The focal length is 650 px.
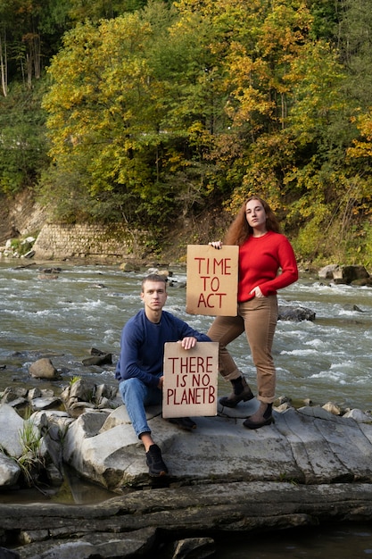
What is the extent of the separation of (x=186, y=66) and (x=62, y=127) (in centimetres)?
660

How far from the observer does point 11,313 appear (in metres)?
13.8

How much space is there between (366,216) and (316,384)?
17912 mm

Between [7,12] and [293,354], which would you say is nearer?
[293,354]

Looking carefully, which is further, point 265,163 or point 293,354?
point 265,163

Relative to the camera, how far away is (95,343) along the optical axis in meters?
11.2

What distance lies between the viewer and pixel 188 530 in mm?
3967

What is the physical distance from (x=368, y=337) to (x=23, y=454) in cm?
886

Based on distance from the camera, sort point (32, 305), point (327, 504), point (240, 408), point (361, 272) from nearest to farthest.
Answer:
point (327, 504) → point (240, 408) → point (32, 305) → point (361, 272)

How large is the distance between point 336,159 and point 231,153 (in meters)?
4.99

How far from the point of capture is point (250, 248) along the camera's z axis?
5.40 metres

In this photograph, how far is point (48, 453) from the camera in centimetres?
480

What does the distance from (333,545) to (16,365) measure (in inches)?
242

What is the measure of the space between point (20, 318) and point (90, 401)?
259 inches

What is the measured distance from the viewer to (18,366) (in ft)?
30.0

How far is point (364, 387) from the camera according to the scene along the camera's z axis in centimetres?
872

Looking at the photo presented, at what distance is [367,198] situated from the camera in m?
25.5

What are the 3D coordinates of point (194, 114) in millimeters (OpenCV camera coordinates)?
(418, -7716, 30609)

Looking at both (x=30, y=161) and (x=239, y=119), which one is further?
(x=30, y=161)

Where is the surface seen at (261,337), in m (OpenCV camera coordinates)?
(0.61, 0.46, 5.25)

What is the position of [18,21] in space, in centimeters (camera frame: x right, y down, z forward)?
(-1426, -2188, 5550)

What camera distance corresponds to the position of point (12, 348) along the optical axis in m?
10.4

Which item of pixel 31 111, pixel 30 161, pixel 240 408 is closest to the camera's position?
pixel 240 408
